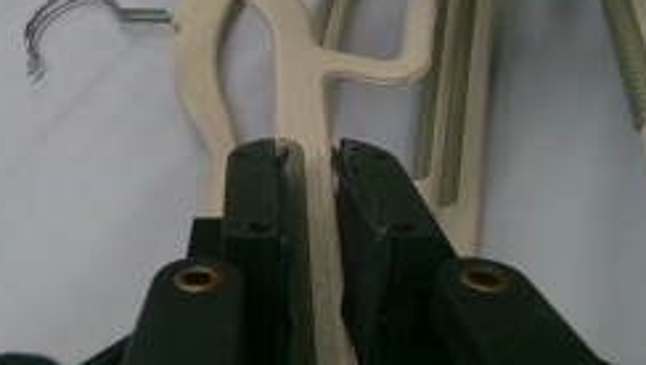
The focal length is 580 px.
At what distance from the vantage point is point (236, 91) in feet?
0.766

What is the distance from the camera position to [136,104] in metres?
0.237

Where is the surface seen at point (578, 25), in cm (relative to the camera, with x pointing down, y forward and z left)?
(-6.0, 22.8, -9.5)

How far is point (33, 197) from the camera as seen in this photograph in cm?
22.1

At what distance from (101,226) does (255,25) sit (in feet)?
0.357

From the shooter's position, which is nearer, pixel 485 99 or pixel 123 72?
pixel 485 99

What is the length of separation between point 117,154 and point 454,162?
0.425ft

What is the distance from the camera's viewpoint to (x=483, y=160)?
0.206 meters

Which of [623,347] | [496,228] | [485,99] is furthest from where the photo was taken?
[485,99]

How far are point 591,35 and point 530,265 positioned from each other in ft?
0.315

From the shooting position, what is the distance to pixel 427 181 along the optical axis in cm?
19.9

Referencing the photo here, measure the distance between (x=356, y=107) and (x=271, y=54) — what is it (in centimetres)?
4.6

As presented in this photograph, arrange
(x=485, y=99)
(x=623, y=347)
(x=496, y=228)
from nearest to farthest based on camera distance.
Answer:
(x=623, y=347)
(x=496, y=228)
(x=485, y=99)

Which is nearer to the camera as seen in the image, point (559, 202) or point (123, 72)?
point (559, 202)

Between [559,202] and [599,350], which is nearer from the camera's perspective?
[599,350]

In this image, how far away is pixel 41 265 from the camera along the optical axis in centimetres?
20.6

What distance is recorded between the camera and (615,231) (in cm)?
19.0

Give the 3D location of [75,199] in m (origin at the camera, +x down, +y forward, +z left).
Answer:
(0.007, 0.218, 0.098)

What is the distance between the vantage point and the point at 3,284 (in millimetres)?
204

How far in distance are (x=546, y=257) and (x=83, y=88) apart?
0.196 m

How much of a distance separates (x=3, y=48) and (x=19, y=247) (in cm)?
11.4

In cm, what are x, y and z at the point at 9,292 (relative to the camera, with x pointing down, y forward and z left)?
(4.1, 20.2, 11.7)

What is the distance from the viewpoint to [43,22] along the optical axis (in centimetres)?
27.0
